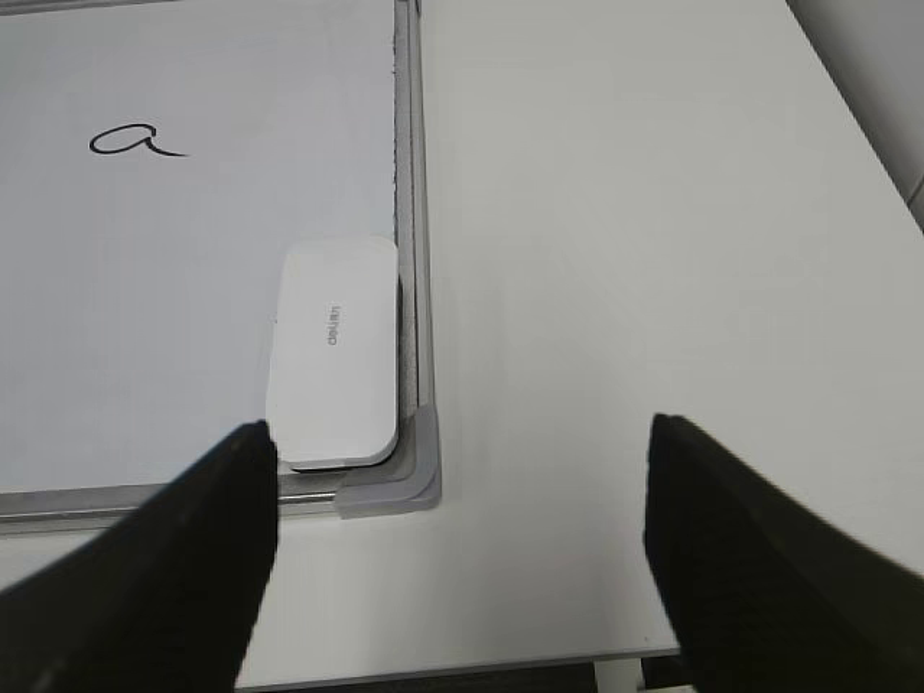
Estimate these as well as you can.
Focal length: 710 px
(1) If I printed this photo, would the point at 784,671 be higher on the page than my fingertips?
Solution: no
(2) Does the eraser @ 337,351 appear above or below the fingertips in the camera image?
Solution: above
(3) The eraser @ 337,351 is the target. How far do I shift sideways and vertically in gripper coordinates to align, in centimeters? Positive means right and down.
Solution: (-5.4, 8.0)
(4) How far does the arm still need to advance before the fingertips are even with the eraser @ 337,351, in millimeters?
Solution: 203
